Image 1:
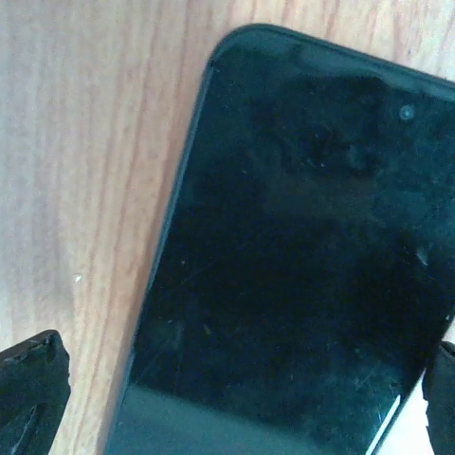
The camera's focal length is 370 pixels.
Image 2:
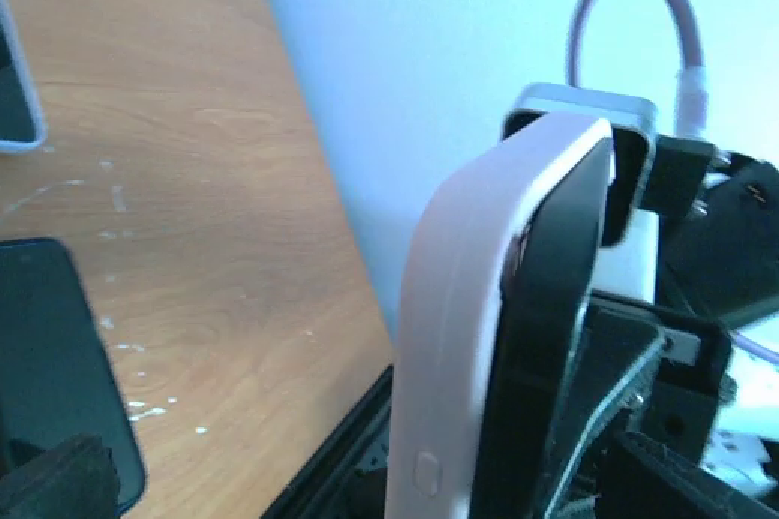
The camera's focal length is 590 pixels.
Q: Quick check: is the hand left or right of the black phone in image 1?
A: left
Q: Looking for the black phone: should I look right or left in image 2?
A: left
